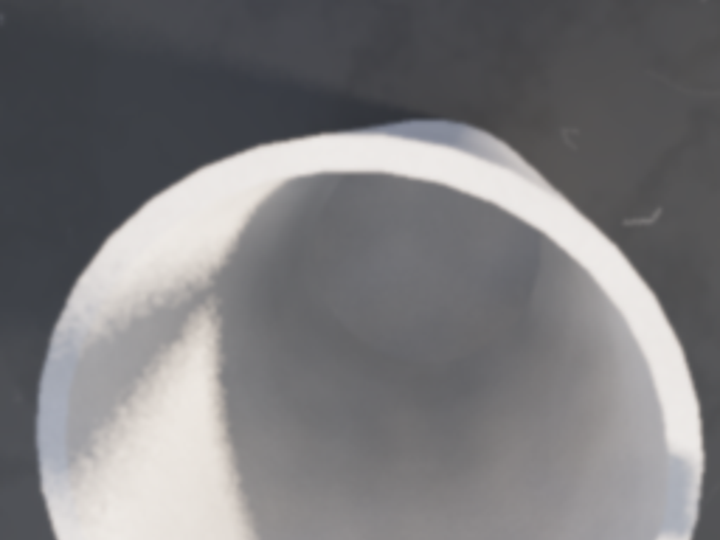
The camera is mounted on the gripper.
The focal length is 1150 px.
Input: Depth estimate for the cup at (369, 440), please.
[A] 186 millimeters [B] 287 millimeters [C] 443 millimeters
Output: [A]
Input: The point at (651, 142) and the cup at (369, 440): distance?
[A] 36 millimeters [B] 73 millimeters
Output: [B]
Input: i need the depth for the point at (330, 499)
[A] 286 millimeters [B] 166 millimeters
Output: [B]
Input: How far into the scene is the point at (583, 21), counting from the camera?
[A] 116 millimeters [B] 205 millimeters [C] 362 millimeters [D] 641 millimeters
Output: [B]
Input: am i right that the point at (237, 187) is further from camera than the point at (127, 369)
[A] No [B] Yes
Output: [A]
